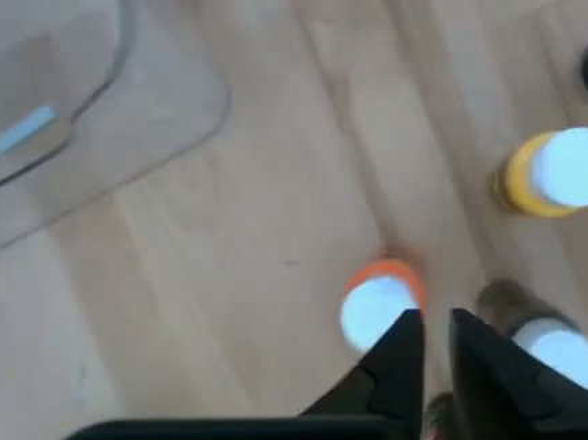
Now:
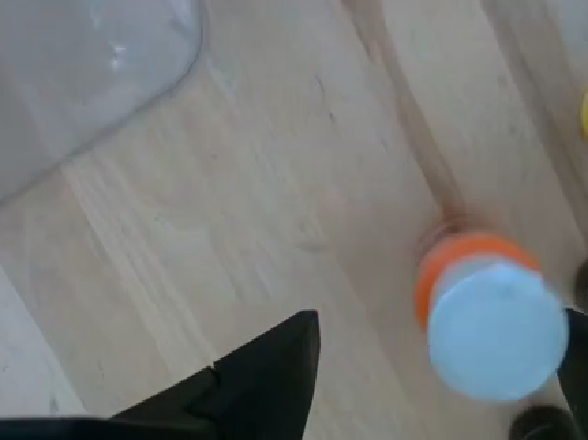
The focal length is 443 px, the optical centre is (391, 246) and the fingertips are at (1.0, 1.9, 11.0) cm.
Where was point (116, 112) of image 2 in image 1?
[160, 155]
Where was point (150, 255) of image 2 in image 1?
[173, 256]
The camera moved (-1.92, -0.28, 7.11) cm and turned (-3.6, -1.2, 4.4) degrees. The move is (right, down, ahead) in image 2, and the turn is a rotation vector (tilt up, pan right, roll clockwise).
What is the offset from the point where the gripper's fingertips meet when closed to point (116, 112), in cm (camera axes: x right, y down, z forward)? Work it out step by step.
Same point in image 1: (160, 155)
Lens distortion: small
Corrected for the turn = (160, 155) rotated by (3.6, 1.2, -4.4) degrees = (161, 145)
Parallax in x = 161 - 116 = 45 px
Pixels from centre = 161 - 391 = -230 px
Depth = (focal length × move right - pixels from centre × move ahead) / parallax = (443 × (-1.92) - (-230) × 7.11) / 45 = (-850.56 - (-1635.3)) / 45 = 784.74 / 45 = 17.4 cm
Right of the camera ≈ -10.9 cm
Down from the camera ≈ -5.4 cm
Offset = (right, down, depth) - fingertips = (-10.9, -5.4, 17.4) - (1.0, 1.9, 11.0) = (-11.9, -7.3, 6.4) cm
Between the fingers? no
